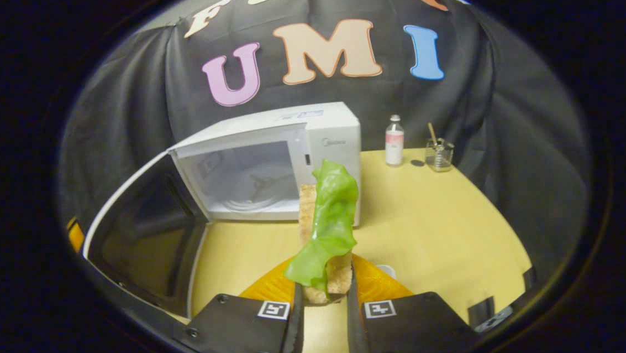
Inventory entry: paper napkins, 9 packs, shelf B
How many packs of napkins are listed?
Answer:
The inventory lists 9 packs of paper napkins.
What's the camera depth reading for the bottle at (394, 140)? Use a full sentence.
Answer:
The bottle at (394, 140) lies at roughly 521 mm from the camera.
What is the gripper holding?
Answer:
Bread with green lettuce
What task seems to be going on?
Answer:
Handling food near an open microwave
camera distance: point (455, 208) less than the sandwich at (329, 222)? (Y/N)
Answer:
N.
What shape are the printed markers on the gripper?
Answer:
The printed markers are square.
